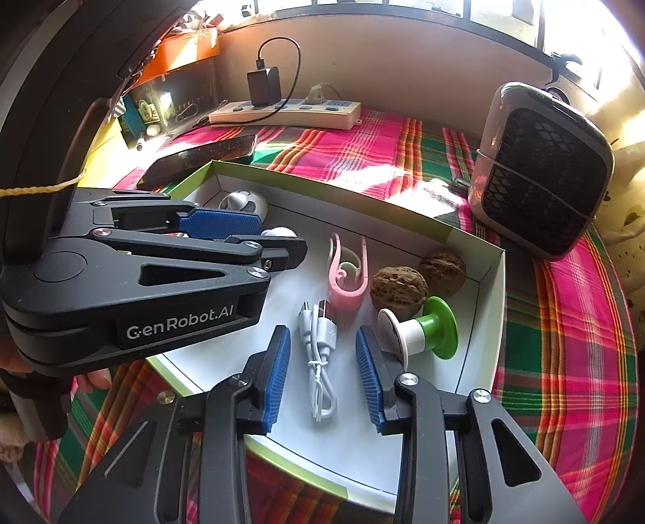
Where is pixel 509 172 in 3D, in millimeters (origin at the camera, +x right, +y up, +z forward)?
(137, 71, 132)

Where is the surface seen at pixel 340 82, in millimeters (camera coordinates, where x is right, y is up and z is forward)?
(37, 357, 370)

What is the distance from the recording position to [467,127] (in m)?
0.329

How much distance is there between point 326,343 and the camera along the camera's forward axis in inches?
4.70

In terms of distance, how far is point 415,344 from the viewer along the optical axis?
4.03 inches

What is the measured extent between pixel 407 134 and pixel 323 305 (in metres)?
0.295

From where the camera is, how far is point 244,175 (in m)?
0.185

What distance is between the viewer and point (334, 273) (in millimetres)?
135

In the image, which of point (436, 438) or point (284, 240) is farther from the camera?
point (284, 240)

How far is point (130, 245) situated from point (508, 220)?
23.2 centimetres

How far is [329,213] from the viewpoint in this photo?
0.172 m

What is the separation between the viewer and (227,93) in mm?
461

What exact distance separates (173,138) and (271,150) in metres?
0.272

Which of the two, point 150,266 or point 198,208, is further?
point 198,208

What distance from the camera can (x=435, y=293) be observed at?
132 millimetres

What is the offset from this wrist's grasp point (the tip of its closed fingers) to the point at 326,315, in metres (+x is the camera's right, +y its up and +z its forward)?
(0.002, 0.013, 0.001)

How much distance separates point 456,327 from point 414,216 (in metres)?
0.071

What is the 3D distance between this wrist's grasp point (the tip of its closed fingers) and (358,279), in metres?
0.038

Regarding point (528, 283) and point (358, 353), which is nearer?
point (358, 353)

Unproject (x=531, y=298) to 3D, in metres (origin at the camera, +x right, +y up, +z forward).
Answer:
(0.160, -0.022, 0.138)

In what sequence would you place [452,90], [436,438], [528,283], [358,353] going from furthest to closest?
1. [452,90]
2. [528,283]
3. [358,353]
4. [436,438]

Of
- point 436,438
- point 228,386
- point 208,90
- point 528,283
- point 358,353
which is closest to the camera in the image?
point 436,438

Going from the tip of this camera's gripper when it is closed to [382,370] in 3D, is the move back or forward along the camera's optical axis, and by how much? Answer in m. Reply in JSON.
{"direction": "back", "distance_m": 0.047}

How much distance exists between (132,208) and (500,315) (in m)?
0.187

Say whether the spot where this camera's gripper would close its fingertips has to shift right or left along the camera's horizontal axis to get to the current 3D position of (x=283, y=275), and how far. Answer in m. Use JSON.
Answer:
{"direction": "left", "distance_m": 0.025}

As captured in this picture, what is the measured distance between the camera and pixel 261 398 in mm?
71

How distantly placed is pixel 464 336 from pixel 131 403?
0.209m
